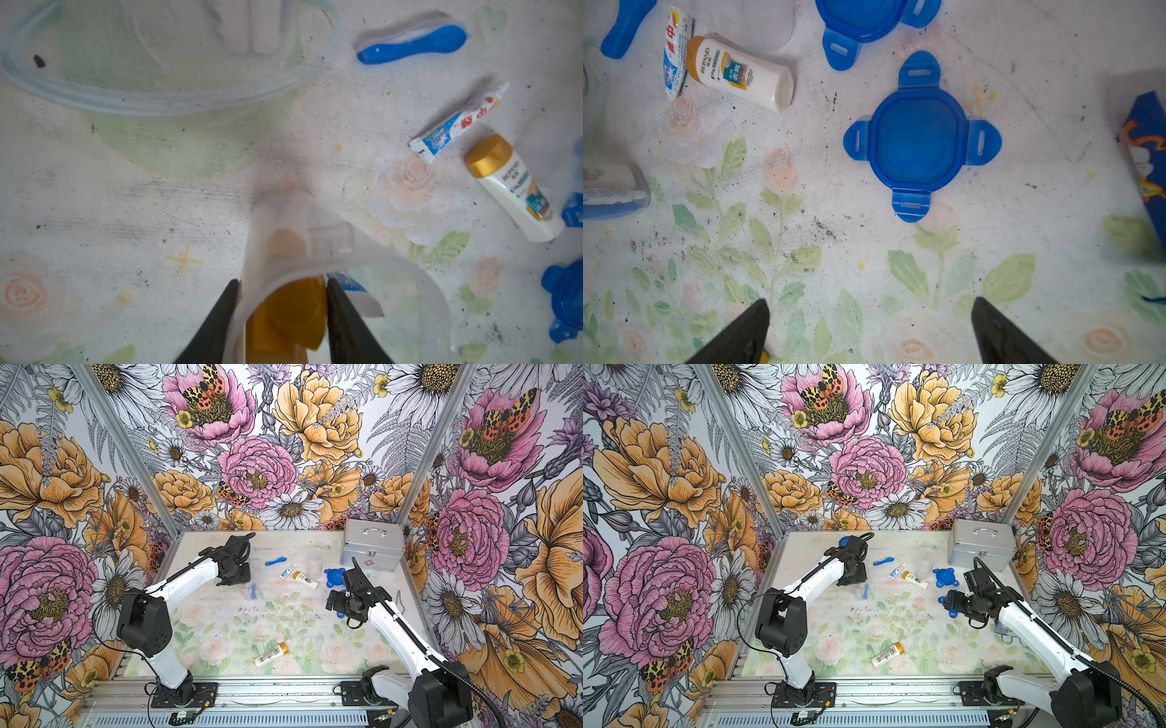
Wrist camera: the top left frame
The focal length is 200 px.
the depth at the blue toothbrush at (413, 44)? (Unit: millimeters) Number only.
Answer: 185
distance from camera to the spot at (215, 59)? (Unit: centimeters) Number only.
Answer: 17.7
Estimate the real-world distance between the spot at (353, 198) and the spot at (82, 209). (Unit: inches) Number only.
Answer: 9.7
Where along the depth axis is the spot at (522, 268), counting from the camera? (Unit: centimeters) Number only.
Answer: 24.5
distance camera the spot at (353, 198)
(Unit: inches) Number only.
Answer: 8.2
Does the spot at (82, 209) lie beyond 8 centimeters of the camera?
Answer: Yep.
